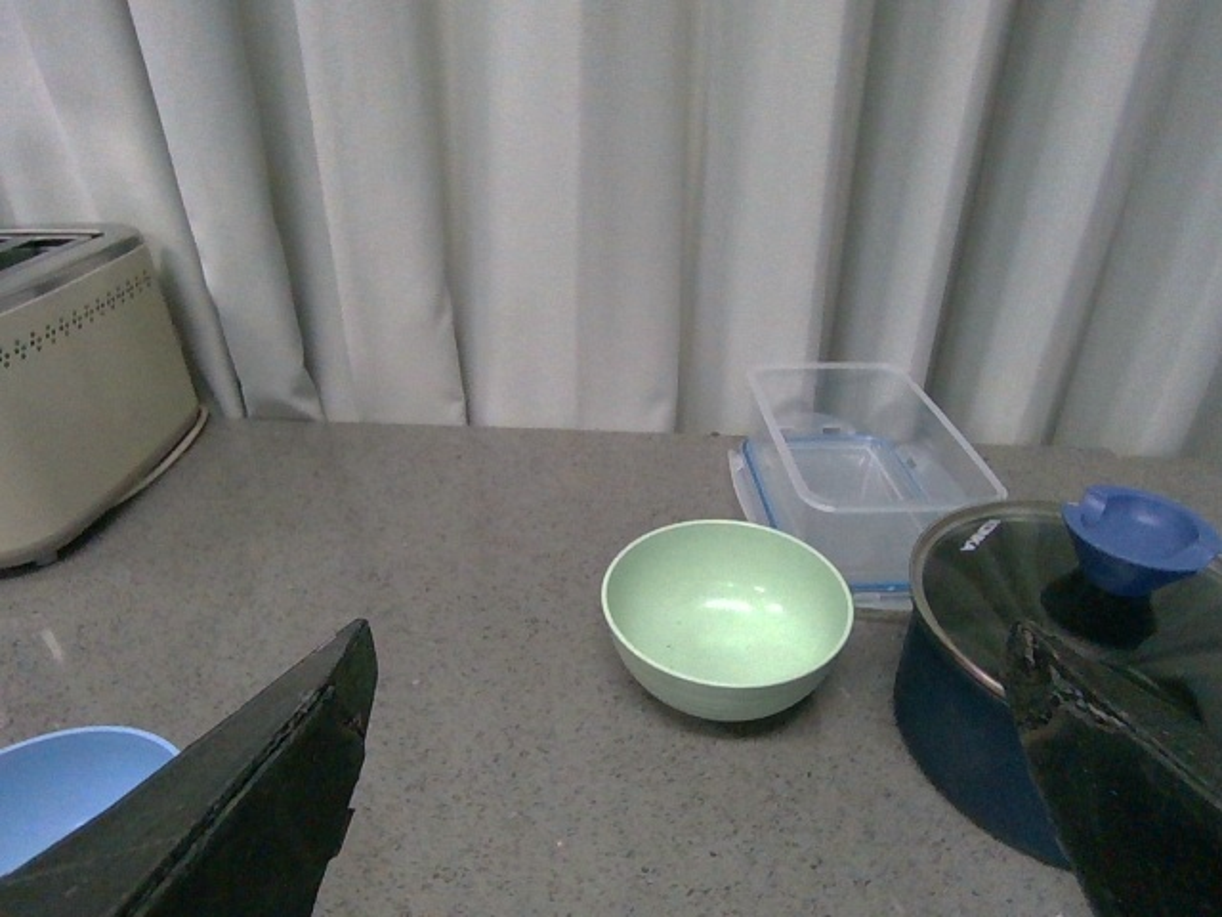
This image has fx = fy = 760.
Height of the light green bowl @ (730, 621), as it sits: 5.5 cm
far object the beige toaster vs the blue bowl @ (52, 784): The beige toaster
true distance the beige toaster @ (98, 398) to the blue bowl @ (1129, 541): 66.3 cm
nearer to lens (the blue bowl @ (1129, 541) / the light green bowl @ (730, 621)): The blue bowl
